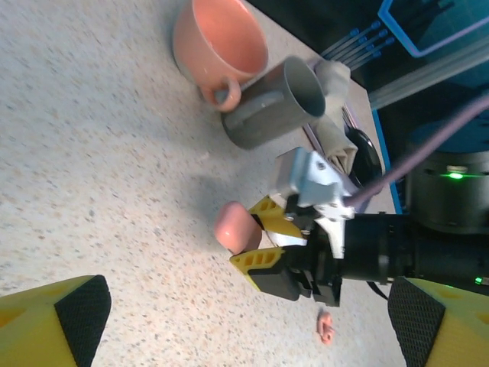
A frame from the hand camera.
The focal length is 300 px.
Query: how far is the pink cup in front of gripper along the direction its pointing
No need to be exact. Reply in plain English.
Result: Counting only the direction the gripper points, the pink cup is ahead of the jaw tips by 37 cm.
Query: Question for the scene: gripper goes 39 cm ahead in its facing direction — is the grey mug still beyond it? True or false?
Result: false
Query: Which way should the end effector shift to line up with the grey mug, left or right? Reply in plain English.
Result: Relative to my fingers, the grey mug is on my right.
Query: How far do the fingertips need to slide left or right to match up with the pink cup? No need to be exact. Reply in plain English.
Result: With respect to the gripper tips, the lateral displacement of the pink cup is 4 cm to the left.
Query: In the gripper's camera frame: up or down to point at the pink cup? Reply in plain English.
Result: To line up on the pink cup, the camera view shows the gripper should go up.
